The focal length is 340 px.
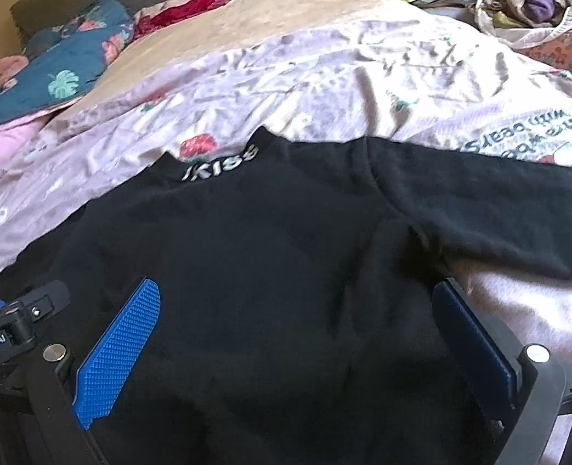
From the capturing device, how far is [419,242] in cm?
23.2

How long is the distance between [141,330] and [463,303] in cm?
10.2

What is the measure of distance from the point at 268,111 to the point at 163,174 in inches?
6.89

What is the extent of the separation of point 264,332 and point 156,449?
0.120 meters

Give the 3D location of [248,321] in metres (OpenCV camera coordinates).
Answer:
(-0.028, 0.067, 0.246)

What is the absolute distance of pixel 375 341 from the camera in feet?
0.648

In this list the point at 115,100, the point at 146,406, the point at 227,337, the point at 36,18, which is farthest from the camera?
the point at 36,18

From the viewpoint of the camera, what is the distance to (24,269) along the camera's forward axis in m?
0.340

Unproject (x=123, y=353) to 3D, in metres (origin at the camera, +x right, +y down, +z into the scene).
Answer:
(-0.048, 0.037, 0.087)

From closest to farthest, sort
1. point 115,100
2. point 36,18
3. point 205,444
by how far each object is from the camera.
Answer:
point 205,444
point 115,100
point 36,18

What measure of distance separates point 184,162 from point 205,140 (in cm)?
6.6

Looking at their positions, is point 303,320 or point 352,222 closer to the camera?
point 303,320

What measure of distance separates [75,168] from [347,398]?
539 mm

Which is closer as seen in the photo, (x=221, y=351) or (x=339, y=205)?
(x=221, y=351)

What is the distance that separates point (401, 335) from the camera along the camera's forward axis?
0.194 meters

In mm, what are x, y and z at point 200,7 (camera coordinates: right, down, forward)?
(-433, -1081, 1340)

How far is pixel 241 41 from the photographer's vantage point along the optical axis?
796mm

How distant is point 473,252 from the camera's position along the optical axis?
21.2cm

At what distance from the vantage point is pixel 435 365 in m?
0.175

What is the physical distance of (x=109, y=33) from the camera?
3.469 ft

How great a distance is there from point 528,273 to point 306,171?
231 millimetres

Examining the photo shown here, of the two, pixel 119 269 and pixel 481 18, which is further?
pixel 481 18

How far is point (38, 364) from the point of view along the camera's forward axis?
0.203ft
